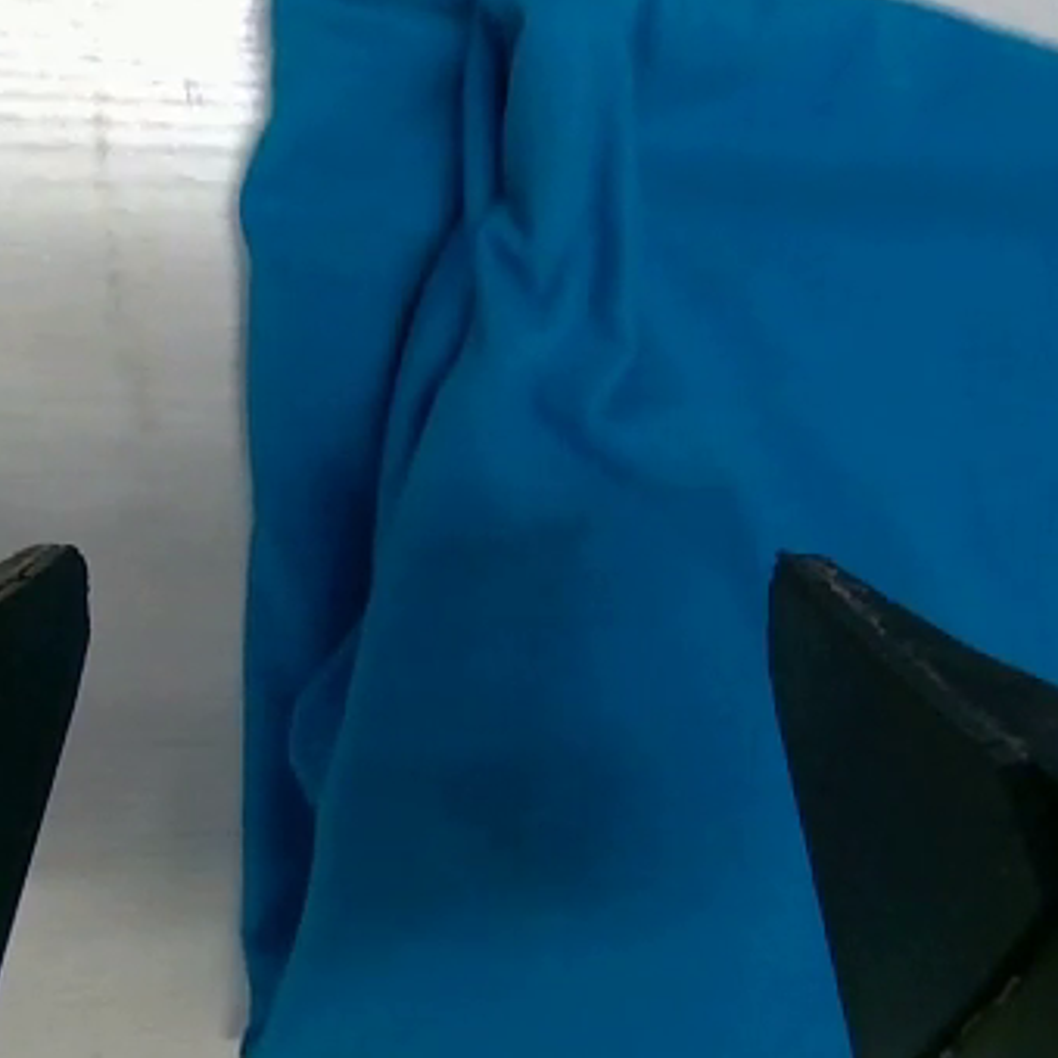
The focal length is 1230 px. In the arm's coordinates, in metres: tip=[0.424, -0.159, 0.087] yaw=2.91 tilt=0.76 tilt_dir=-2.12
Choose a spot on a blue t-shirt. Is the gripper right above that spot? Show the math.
Blue t-shirt: at (863, 399)
Where the gripper would land: (330, 474)
Offset right in the picture: about 0.093 m
Offset up in the picture: about 0.013 m
Picture right, in the arm's axes = (cos(yaw), sin(yaw)) = (cos(2.91), sin(2.91)) = (-0.973, 0.230)
Picture up, in the arm's axes = (-sin(yaw), cos(yaw)) = (-0.230, -0.973)
Move = offset right * picture right + offset up * picture up = 0.093 * (-0.973, 0.230) + 0.013 * (-0.230, -0.973) = (-0.093, 0.009) m
Goal = tip + move = (0.424, -0.159) + (-0.093, 0.009) = (0.331, -0.150) m
Distance to move = sqrt((-0.093)^2 + 0.009^2) = 0.093 m
Lined up (within 0.02 m)? 0.093 >= 0.02, so no
